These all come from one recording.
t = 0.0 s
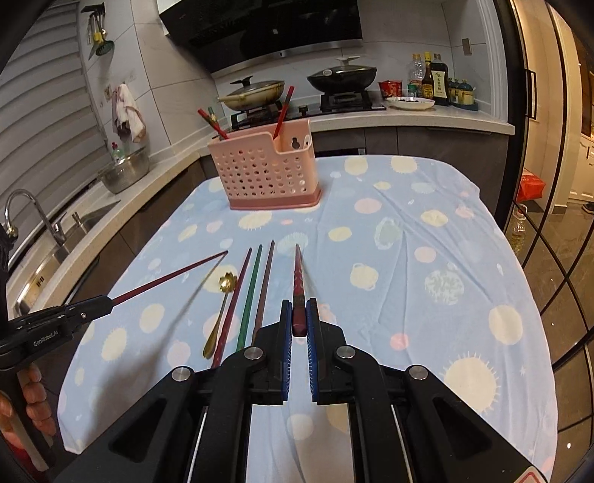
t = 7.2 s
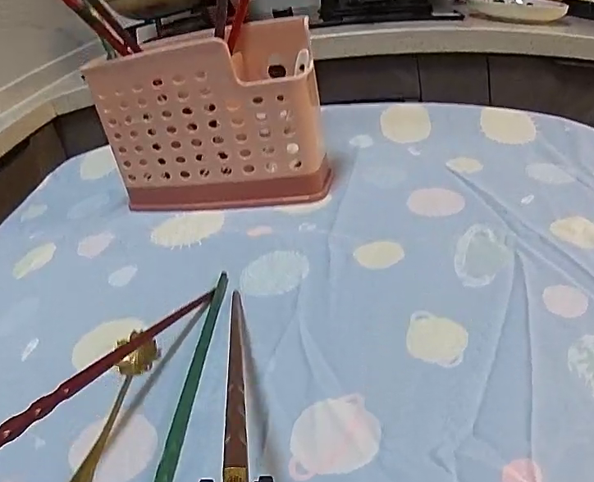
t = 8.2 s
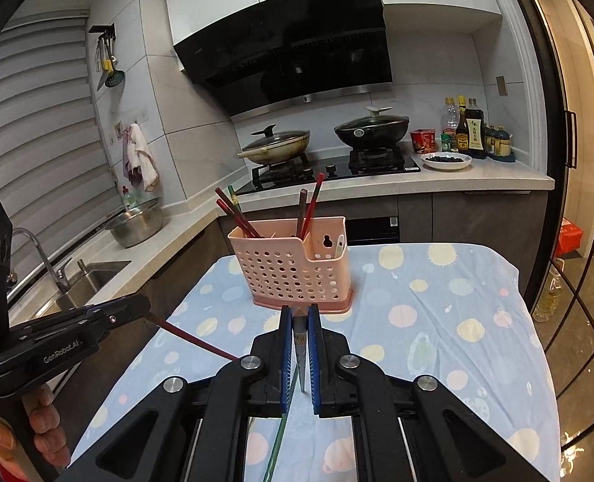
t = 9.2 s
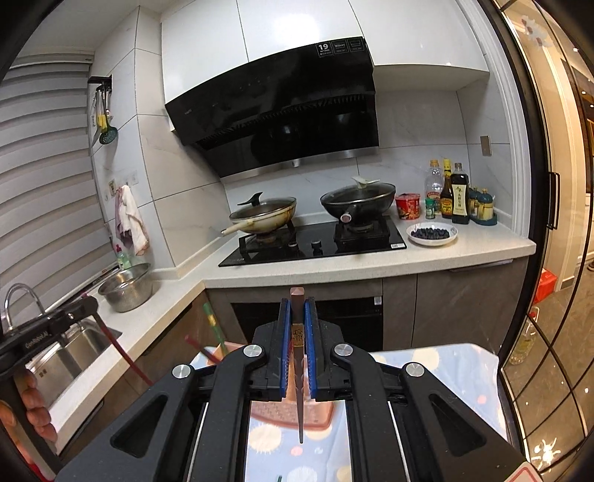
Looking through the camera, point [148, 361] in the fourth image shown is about 54.0 centimeters away.
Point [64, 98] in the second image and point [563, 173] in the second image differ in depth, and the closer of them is point [563, 173] in the second image.
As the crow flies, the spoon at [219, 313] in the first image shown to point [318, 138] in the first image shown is 72.0 centimeters.
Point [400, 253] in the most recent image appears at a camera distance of 71.2 centimeters.
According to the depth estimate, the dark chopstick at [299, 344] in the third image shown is 11.8 centimeters from the camera.
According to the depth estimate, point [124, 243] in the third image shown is 80.6 centimeters from the camera.
